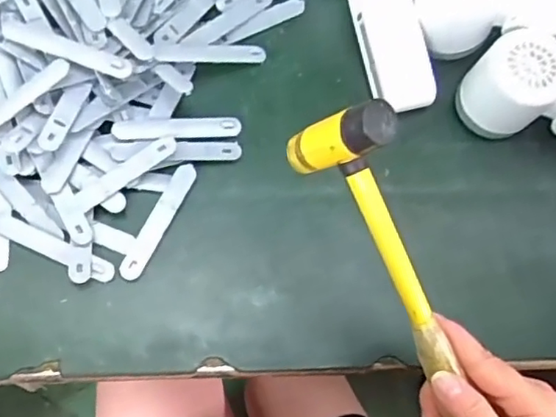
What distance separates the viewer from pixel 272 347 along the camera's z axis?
379 mm

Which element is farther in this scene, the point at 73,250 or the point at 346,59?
the point at 346,59

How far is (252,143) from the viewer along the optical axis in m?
0.452

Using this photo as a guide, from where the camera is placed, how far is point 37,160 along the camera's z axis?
0.401m

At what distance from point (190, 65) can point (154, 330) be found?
0.682 feet

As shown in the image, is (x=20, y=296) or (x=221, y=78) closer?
(x=20, y=296)

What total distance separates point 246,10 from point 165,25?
0.073 meters

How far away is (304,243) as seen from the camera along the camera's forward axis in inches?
16.71

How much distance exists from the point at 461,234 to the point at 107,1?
310 mm

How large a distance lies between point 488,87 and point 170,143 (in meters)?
0.225

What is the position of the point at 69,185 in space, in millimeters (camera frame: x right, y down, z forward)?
(-149, -16, 399)

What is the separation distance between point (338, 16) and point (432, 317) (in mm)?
280

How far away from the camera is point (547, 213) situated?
1.502 ft

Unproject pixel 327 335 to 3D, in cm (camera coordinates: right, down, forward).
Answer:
(3.4, 9.0, 40.0)

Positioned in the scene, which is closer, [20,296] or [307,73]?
[20,296]

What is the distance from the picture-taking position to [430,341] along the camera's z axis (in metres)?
0.337

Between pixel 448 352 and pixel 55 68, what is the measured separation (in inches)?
12.42

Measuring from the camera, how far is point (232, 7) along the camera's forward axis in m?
0.492

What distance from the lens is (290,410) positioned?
0.612m

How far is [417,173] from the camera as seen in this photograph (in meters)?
0.469

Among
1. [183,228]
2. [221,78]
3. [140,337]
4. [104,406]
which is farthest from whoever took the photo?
[104,406]

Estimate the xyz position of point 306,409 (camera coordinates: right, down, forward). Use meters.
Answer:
(0.031, 0.220, 0.610)

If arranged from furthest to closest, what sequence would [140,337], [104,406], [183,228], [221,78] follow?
1. [104,406]
2. [221,78]
3. [183,228]
4. [140,337]
